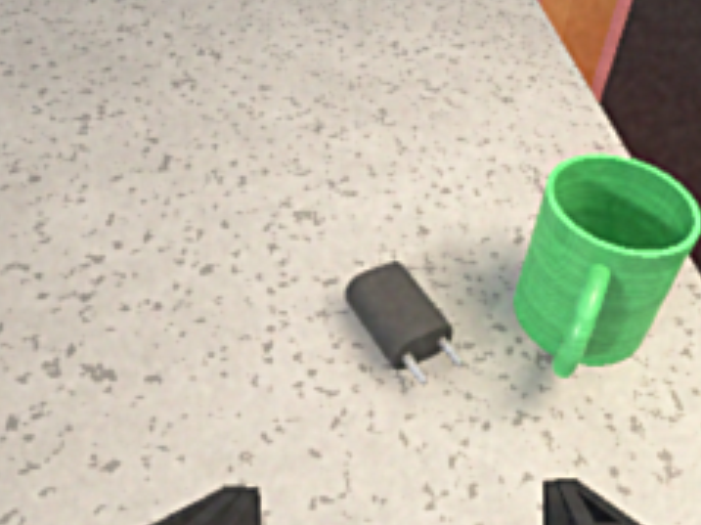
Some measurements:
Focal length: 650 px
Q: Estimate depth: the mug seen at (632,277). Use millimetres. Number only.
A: 258
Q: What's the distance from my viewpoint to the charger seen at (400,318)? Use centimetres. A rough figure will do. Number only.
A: 30
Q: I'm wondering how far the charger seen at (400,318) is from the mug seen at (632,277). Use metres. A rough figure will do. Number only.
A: 0.10
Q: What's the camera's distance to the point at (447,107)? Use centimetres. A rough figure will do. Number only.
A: 47
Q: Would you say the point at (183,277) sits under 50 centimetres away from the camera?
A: yes
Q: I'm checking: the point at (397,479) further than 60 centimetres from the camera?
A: no
